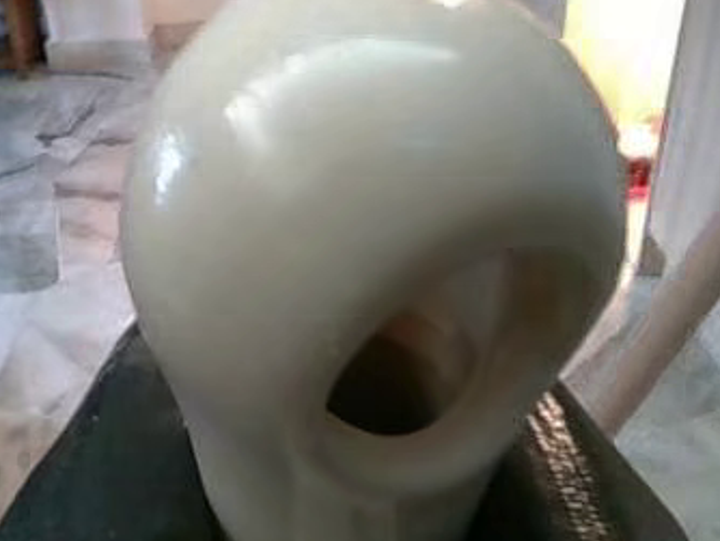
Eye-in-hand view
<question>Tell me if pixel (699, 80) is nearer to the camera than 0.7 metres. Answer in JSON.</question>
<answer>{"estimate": false}</answer>
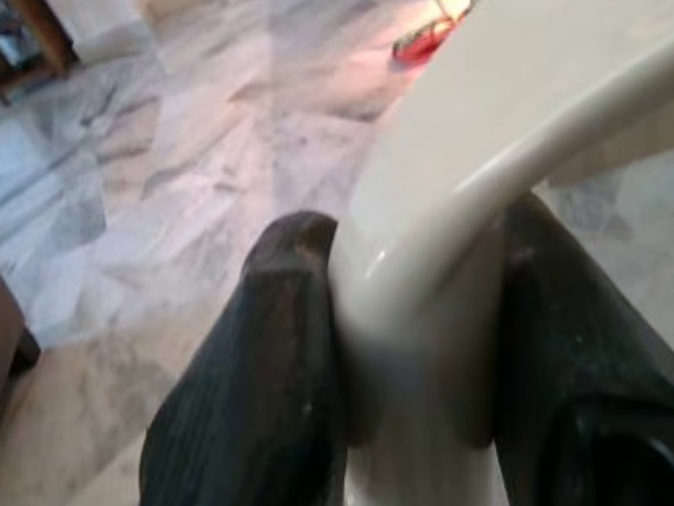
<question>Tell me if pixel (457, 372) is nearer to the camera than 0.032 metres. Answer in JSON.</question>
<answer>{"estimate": false}</answer>
